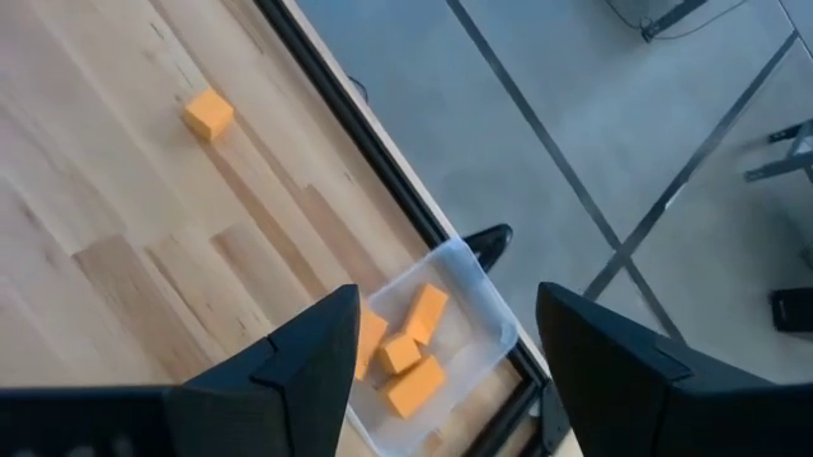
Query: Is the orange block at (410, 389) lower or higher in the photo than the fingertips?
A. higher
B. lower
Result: B
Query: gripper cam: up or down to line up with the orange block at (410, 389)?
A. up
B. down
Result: B
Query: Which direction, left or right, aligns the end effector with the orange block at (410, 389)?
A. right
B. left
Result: B
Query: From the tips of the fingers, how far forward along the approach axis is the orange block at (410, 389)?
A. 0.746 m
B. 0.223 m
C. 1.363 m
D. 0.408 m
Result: B
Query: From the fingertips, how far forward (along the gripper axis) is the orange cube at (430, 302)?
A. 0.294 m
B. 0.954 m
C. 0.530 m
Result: A
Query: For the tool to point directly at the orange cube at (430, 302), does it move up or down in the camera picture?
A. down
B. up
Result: A
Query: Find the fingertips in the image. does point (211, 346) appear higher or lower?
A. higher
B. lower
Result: B
